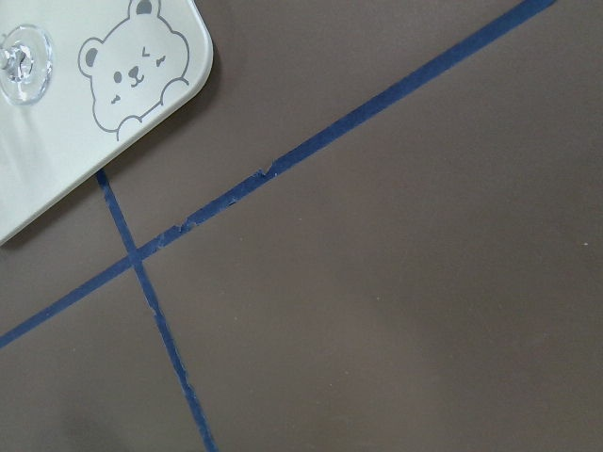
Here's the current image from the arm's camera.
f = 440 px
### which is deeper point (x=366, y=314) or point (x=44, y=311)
Point (x=44, y=311).

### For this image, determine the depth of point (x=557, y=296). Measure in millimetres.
About 230 mm.

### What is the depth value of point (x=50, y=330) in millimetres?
About 382 mm.

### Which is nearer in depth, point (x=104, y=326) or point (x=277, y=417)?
Point (x=277, y=417).

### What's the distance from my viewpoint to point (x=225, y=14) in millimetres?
About 305 mm.

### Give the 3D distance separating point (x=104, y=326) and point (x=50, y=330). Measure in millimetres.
About 65 mm.

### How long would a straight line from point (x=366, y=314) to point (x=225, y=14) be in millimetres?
About 227 mm.

